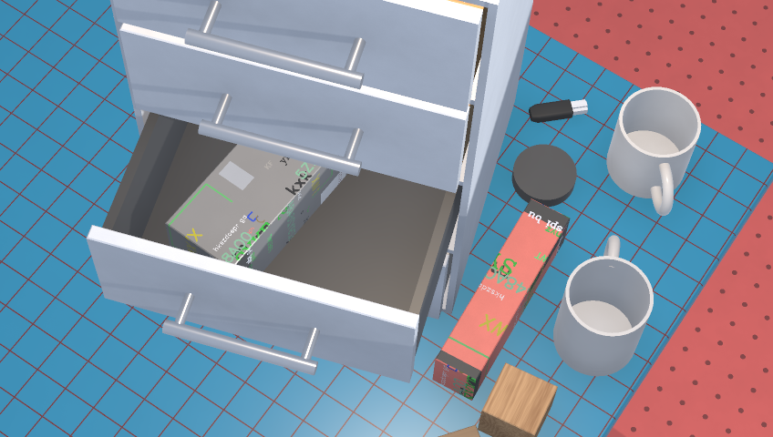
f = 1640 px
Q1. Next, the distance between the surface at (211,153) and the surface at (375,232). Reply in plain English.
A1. The estimated distance from the surface at (375,232) to the surface at (211,153) is 0.5 feet.

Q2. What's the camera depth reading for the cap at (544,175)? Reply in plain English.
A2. The depth of the cap at (544,175) is 5.0 feet.

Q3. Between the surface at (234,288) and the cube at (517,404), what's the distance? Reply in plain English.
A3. The cube at (517,404) lies at a distance from the surface at (234,288) of about 0.9 feet.

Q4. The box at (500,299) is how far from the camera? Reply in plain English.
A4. The range from the camera to the box at (500,299) is 4.6 feet.

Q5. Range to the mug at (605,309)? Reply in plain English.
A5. Along the camera's viewing axis, the mug at (605,309) is 4.8 feet out.

